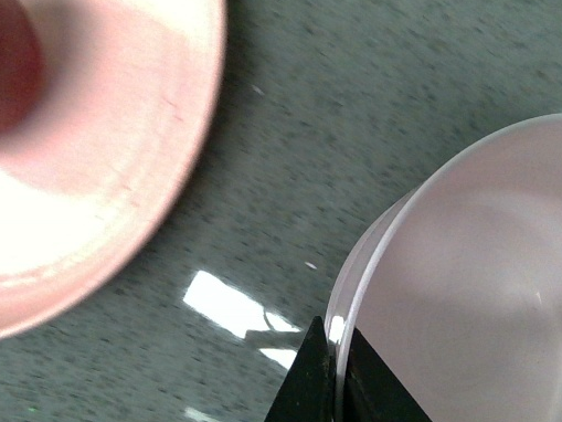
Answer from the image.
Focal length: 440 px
### depth of the surface at (x=27, y=69)
Round it.
0.17 m.

### depth of the surface at (x=240, y=301)
Round it.
0.17 m.

### depth of the surface at (x=494, y=400)
Round it.
0.14 m.

### depth of the surface at (x=260, y=389)
Round it.
0.16 m.

### depth of the surface at (x=352, y=114)
Round it.
0.17 m.

### depth of the surface at (x=228, y=355)
Round it.
0.17 m.

### How far is the surface at (x=260, y=389) away from the surface at (x=228, y=355)? Round it.
0.02 m.

### How far from the camera would you say the surface at (x=416, y=299) is? Round it.
0.14 m.

